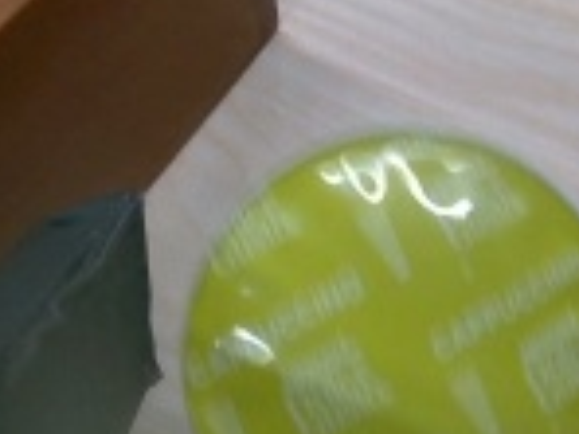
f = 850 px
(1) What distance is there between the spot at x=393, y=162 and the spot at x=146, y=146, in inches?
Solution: 2.2 inches
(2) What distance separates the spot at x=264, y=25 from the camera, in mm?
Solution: 168 millimeters
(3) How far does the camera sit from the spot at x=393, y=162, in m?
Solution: 0.108 meters
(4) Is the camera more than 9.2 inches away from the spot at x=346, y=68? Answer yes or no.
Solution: no
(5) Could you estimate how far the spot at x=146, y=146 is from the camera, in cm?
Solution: 15.0 centimeters
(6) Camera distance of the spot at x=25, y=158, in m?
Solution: 0.123 meters
